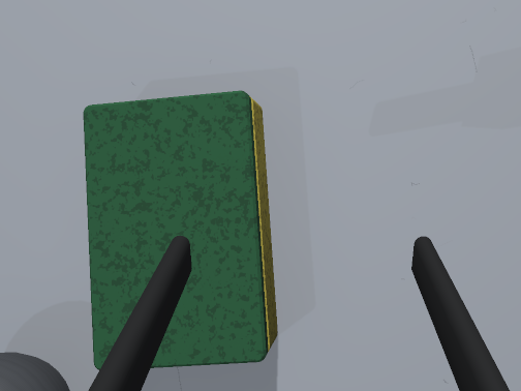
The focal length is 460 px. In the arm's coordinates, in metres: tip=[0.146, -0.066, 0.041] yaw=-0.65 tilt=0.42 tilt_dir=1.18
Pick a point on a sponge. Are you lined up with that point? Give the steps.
Sponge: at (195, 197)
Going straight down, the gripper lands at: (324, 230)
Gap right in the picture ≈ -0.047 m
Gap up in the picture ≈ 0.014 m
Picture right, in the arm's axes = (cos(yaw), sin(yaw)) = (cos(-0.65), sin(-0.65)) = (0.796, -0.605)
Picture up, in the arm's axes = (-sin(yaw), cos(yaw)) = (0.605, 0.796)
Move = gap right × picture right + gap up × picture up = -0.047 × (0.796, -0.605) + 0.014 × (0.605, 0.796) = (-0.029, 0.040) m
Goal = tip + move = (0.146, -0.066) + (-0.029, 0.040) = (0.117, -0.026) m
Length of the move = √((-0.029)² + 0.040²) = 0.049 m
Lined up (within 0.02 m)? 0.049 ≥ 0.02, so no
